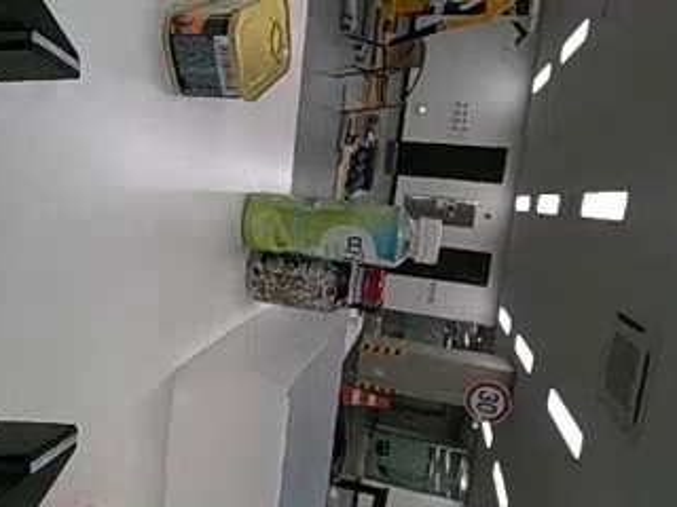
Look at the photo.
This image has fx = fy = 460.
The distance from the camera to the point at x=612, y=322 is 170.5 inches.
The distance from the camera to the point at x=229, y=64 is 10.7 inches.
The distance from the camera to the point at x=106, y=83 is 8.9 inches.
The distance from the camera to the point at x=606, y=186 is 190.9 inches.
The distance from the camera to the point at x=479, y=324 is 341.6 inches.
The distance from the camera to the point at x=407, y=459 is 368.6 inches.
